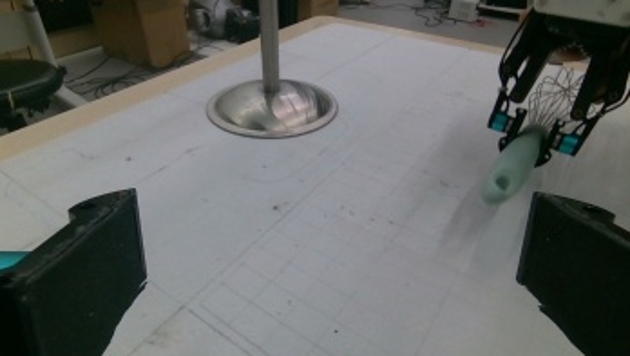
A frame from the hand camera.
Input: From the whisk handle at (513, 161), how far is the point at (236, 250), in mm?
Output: Approx. 202 mm.
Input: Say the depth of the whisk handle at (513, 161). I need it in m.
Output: Approx. 0.280 m.
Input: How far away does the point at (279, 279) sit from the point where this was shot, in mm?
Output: Approx. 254 mm.
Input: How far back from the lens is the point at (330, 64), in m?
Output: Approx. 0.571 m.
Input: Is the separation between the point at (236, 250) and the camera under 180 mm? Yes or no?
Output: No.
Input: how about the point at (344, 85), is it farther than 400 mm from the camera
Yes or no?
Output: Yes.
